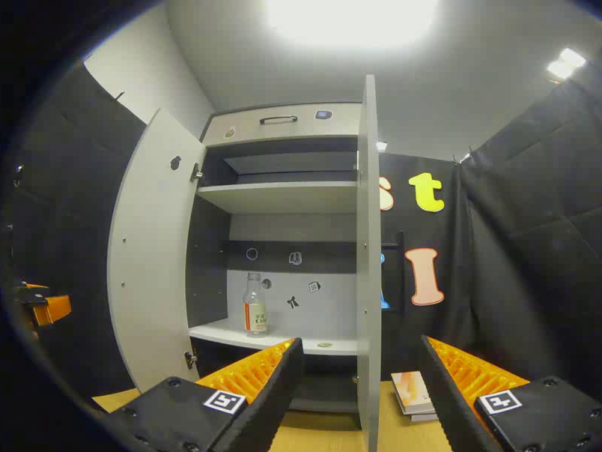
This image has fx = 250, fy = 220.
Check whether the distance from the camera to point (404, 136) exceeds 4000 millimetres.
Nope.

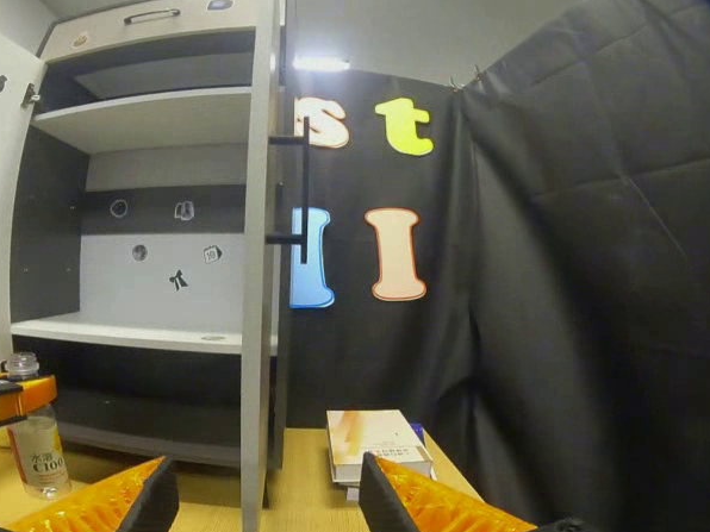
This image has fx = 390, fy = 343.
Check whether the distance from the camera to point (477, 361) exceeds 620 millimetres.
Yep.

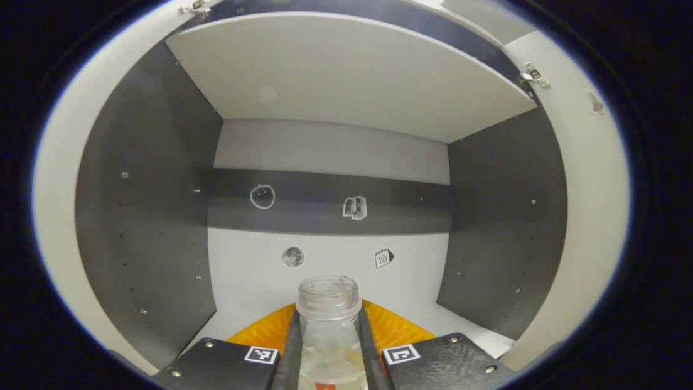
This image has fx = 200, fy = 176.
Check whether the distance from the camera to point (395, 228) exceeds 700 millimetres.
Nope.

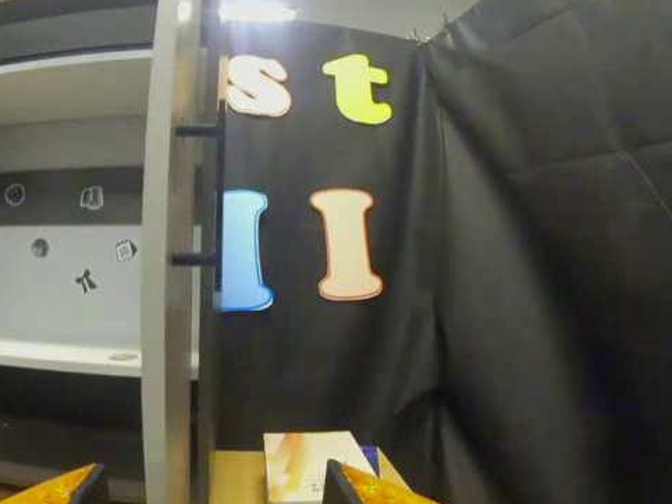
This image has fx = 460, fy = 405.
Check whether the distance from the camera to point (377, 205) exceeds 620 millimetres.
Yep.

